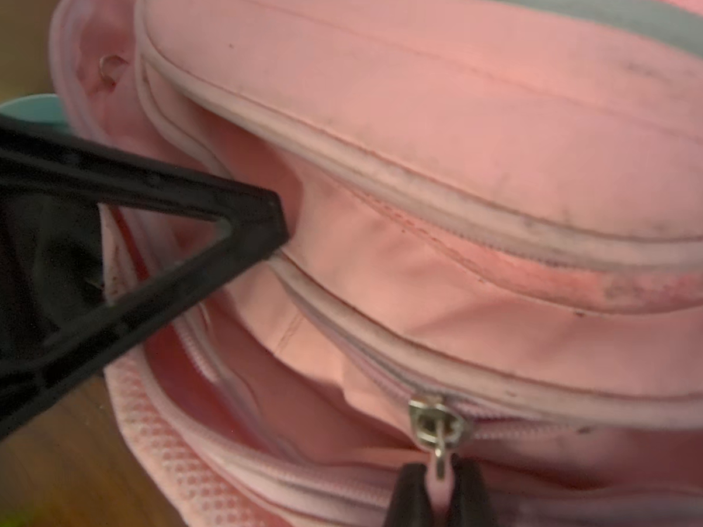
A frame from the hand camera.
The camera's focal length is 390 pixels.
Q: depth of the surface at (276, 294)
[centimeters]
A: 13.1 centimeters
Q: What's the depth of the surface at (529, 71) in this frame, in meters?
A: 0.086 meters
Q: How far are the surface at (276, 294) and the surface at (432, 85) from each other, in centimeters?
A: 7.6 centimeters
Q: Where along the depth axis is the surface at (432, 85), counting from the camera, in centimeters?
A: 9.5 centimeters
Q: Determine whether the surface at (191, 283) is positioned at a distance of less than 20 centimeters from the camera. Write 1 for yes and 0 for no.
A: 1
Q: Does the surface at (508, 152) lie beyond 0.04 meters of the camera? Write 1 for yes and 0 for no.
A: 1
